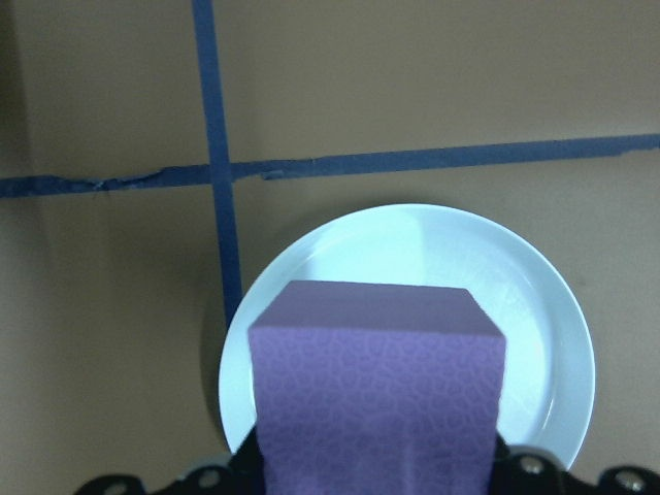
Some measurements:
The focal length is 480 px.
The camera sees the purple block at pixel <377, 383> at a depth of 0.110 meters.
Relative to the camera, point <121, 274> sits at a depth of 0.250 meters.
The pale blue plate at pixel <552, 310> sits 0.248 meters from the camera.
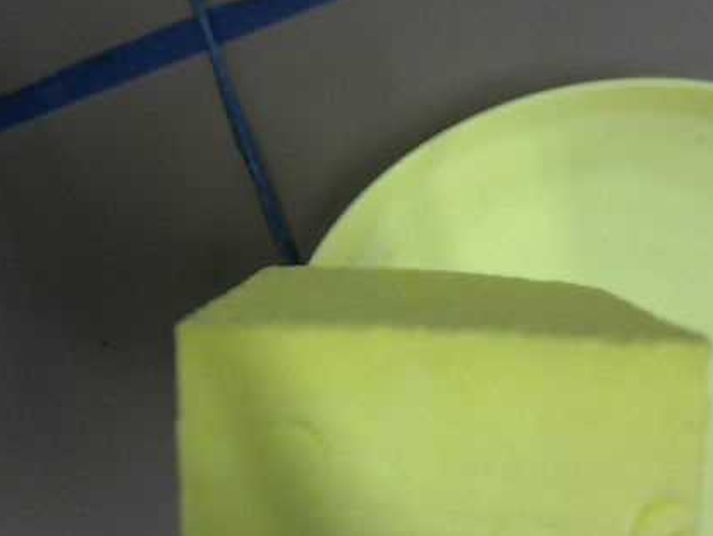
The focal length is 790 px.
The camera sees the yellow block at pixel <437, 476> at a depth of 0.092 meters.
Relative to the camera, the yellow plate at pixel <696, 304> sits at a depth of 0.211 meters.
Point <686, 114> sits 0.198 meters from the camera.
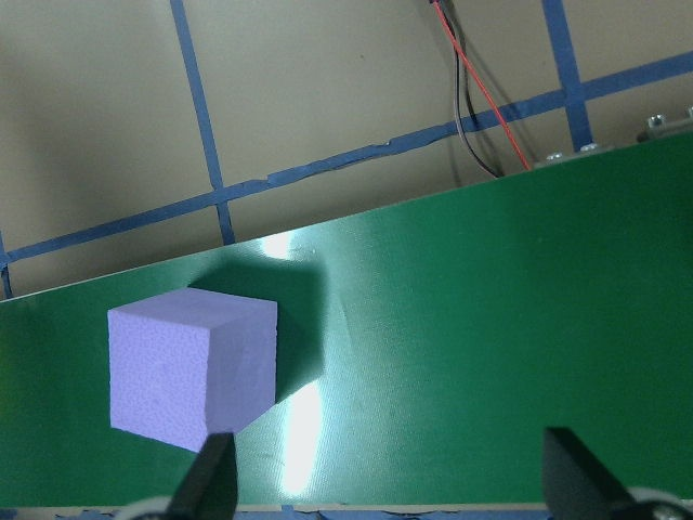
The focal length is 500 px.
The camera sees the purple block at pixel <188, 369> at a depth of 0.231 meters.
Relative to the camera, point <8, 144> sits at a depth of 0.435 meters.
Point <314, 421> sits 0.269 meters from the camera.
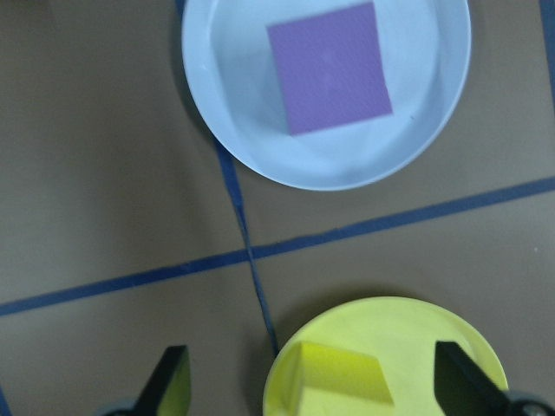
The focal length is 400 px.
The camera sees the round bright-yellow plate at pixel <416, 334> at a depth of 0.311 meters.
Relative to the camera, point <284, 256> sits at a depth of 0.308 meters.
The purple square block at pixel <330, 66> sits 0.220 meters from the camera.
